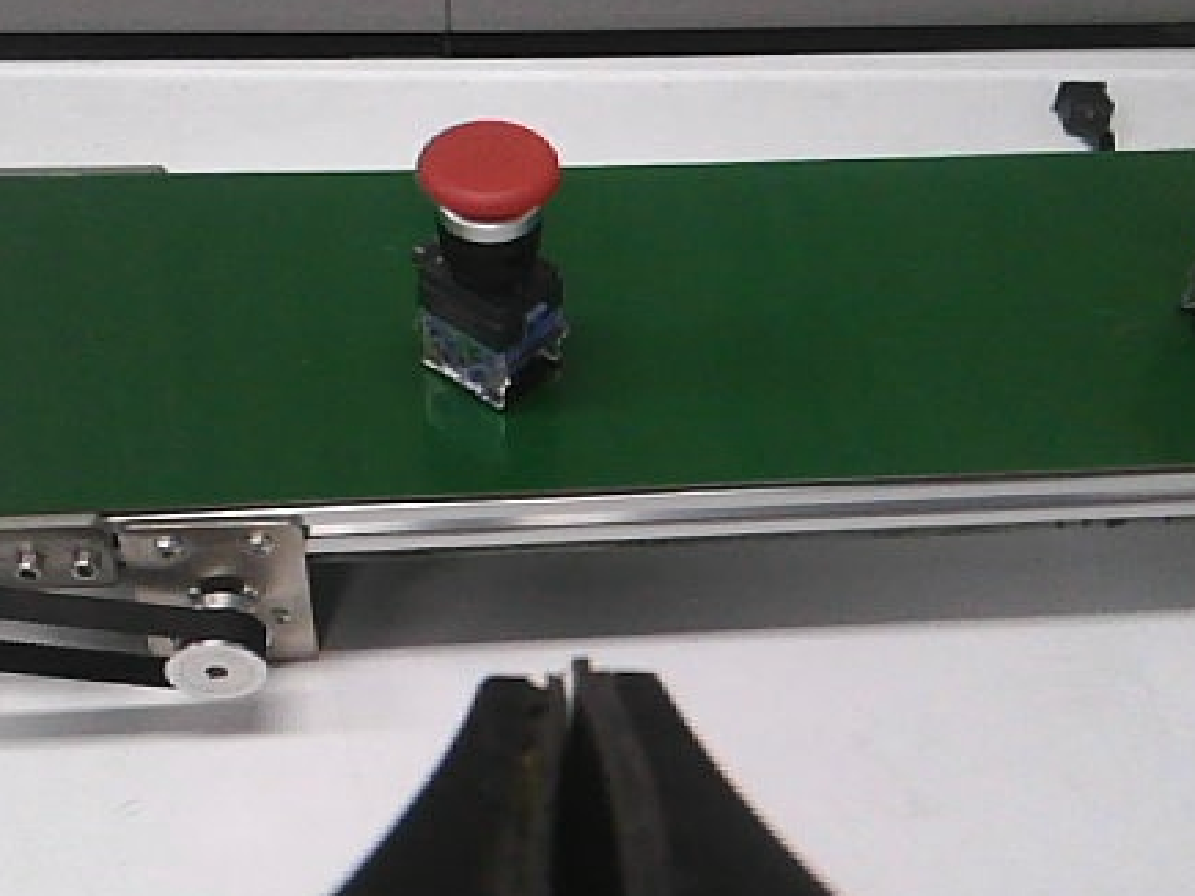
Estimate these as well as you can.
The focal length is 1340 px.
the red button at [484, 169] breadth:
3.7 cm
